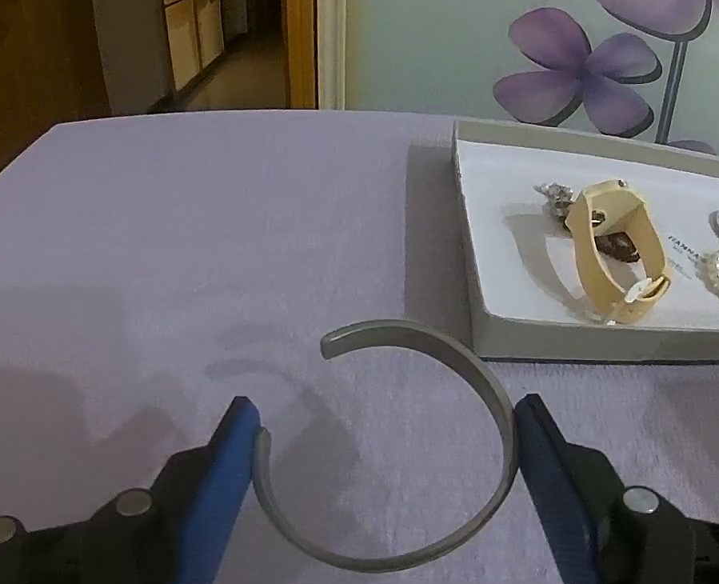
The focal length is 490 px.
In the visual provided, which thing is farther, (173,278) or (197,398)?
(173,278)

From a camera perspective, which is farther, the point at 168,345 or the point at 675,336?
the point at 168,345

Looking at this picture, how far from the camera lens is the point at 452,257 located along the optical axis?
25.3 cm

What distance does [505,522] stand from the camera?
149mm

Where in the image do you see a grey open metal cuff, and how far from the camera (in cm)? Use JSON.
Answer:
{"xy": [431, 451], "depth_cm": 17.1}

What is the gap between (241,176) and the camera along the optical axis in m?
0.315

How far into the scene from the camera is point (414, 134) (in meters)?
0.363

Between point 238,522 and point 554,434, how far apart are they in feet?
0.362

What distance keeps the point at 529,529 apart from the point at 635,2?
73.9 centimetres

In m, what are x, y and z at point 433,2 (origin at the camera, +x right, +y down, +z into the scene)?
(0.099, -0.408, 0.602)

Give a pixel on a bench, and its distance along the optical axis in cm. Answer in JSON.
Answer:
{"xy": [151, 259], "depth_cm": 25.2}

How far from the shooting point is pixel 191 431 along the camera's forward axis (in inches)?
6.94

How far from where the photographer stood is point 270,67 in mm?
2917

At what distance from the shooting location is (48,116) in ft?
4.020

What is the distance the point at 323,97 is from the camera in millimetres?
697

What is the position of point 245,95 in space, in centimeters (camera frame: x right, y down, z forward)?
(-65.6, -110.1, 256.7)

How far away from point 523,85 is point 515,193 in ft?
1.561

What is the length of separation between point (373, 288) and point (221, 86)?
286.4 cm

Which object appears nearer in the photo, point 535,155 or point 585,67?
point 535,155
